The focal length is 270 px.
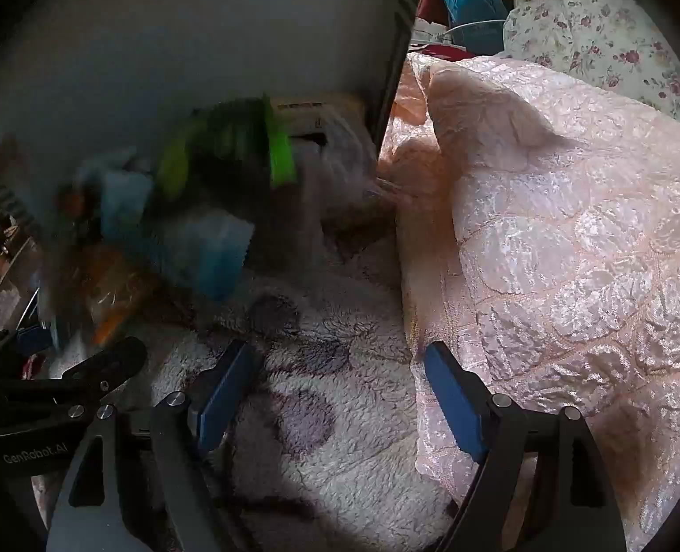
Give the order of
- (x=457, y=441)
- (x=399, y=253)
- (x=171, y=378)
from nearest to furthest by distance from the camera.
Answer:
(x=457, y=441)
(x=171, y=378)
(x=399, y=253)

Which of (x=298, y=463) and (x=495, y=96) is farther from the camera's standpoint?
(x=495, y=96)

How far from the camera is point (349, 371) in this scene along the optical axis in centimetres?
10.8

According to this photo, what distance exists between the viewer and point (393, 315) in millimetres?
123

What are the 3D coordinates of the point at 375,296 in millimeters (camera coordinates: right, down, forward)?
(17, 10, 131)

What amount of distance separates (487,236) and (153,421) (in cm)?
12.9

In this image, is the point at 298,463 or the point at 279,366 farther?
the point at 279,366

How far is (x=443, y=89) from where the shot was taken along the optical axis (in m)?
0.133

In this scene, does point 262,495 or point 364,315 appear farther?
point 364,315

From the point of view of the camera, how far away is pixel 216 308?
11.9 centimetres

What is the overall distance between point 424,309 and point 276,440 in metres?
0.081

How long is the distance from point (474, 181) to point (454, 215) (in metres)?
0.018

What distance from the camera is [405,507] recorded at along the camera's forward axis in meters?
0.069

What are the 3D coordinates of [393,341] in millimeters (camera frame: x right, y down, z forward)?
(23, 28, 115)

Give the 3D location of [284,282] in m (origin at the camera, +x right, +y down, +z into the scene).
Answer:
(-0.026, 0.003, 0.127)

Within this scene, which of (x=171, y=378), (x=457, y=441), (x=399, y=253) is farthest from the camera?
(x=399, y=253)

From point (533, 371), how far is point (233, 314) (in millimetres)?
124

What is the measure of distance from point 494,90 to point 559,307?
0.454 feet

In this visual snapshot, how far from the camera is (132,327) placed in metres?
0.119

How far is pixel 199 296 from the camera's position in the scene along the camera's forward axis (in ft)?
0.396

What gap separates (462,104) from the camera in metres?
0.121

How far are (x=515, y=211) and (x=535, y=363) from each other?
0.192 ft

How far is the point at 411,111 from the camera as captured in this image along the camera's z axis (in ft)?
0.687
